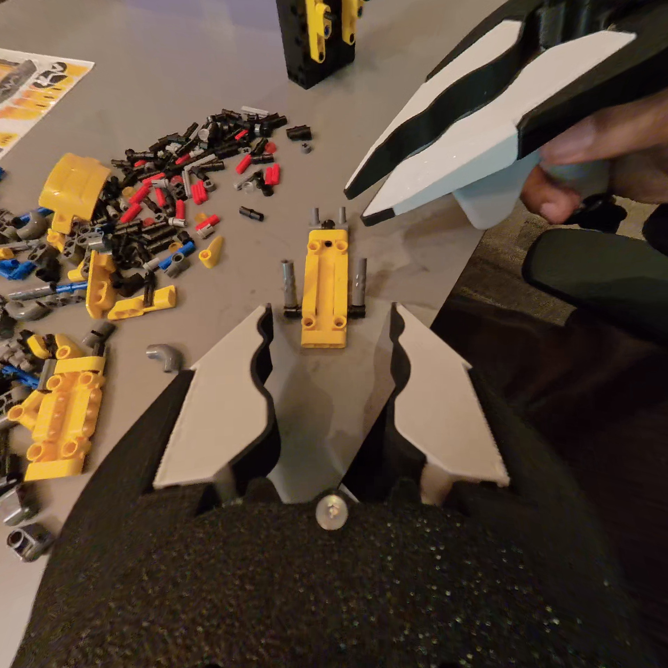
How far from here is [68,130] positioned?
0.746 feet

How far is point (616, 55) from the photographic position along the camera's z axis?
0.298 feet

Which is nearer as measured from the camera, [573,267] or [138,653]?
[138,653]

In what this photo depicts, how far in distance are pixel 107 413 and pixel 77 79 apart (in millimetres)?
314

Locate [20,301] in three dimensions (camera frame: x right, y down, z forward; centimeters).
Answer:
(-19.0, -2.0, 17.0)

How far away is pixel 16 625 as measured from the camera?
0.113m

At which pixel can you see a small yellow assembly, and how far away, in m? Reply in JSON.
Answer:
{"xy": [325, 285], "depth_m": 0.159}

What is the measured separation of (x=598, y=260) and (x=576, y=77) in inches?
8.86

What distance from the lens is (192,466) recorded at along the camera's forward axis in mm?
63

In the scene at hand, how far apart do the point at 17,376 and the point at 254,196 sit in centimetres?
16.7

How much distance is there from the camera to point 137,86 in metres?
0.245

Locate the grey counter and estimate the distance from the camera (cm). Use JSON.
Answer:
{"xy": [397, 253], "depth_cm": 16.9}

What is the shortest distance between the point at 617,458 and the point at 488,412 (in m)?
0.144

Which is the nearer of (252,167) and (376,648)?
(376,648)

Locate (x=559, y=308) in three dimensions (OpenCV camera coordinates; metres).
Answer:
(0.738, -0.085, 0.917)

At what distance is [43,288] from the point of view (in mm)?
165

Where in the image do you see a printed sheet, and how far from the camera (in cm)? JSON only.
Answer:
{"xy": [32, 94], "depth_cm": 24.9}

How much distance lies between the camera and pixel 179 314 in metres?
0.161

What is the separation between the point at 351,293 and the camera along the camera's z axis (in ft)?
0.523

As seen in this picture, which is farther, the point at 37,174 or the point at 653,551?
the point at 37,174
